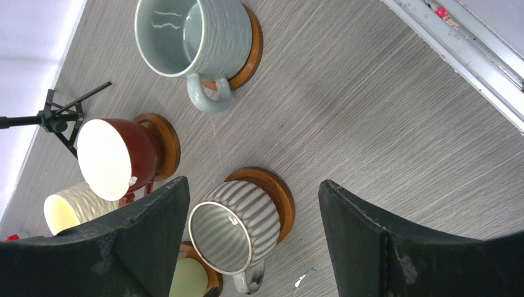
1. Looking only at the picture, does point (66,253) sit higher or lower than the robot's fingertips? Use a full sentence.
Point (66,253) is lower in the picture.
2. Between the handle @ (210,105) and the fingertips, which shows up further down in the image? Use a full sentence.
In the image, the fingertips appear further down.
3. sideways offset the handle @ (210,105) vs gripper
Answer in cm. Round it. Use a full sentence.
Relative to the jaws, the side-to-side position of the handle @ (210,105) is 5 centimetres left.
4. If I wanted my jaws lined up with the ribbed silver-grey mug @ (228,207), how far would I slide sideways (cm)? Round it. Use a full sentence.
Seen from the wrist camera, the ribbed silver-grey mug @ (228,207) is offset from the fingertips by 3 centimetres left.
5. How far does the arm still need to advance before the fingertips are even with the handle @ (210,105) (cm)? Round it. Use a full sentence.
The approach depth from the fingertips to the handle @ (210,105) is about 13 centimetres.
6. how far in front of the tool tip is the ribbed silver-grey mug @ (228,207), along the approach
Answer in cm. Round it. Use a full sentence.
In the pointing direction, the distance still to close between the jaws and the ribbed silver-grey mug @ (228,207) is 5 centimetres.
